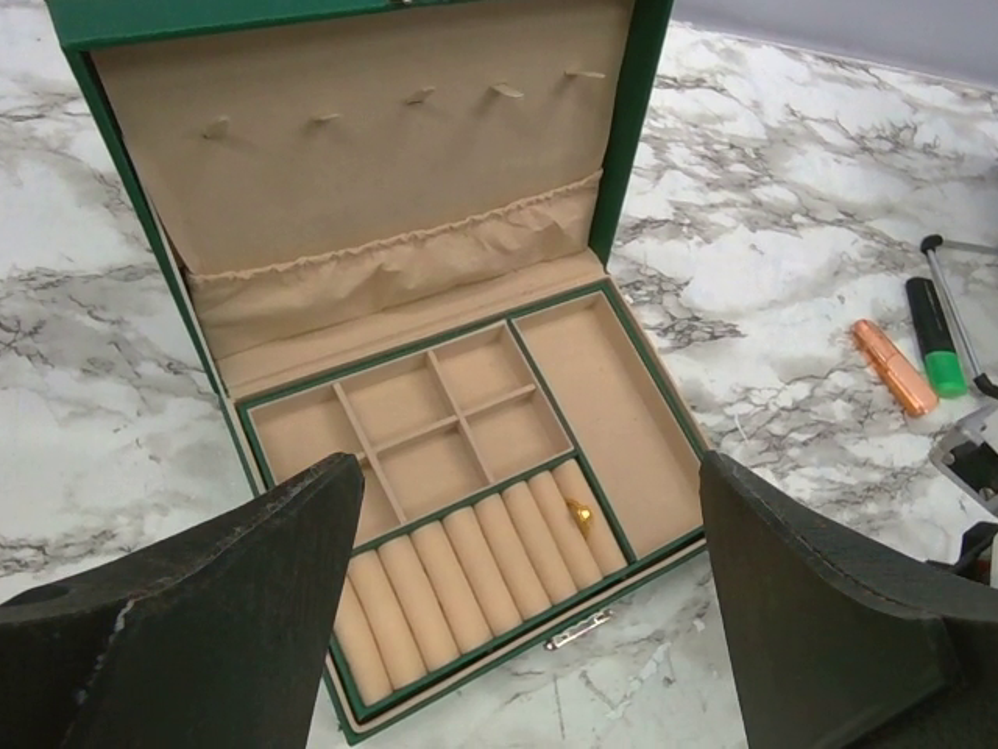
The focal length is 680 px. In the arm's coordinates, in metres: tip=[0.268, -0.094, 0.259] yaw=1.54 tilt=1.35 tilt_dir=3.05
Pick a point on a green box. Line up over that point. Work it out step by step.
Green box: at (373, 149)
Where the gripper would land: (433, 603)
Error right in the image ≈ -0.050 m
Error up in the image ≈ 0.169 m
Image right, in the arm's axes = (cos(yaw), sin(yaw)) = (cos(1.54), sin(1.54)) = (0.031, 1.000)
Image up, in the arm's axes = (-sin(yaw), cos(yaw)) = (-1.000, 0.031)
Move = error right × image right + error up × image up = -0.050 × (0.031, 1.000) + 0.169 × (-1.000, 0.031) = (-0.171, -0.045) m
New position = tip + move = (0.268, -0.094) + (-0.171, -0.045) = (0.097, -0.139) m
Distance to move = √((-0.171)² + (-0.045)²) = 0.177 m
Already lined up (within 0.02 m)? 0.177 ≥ 0.02, so no
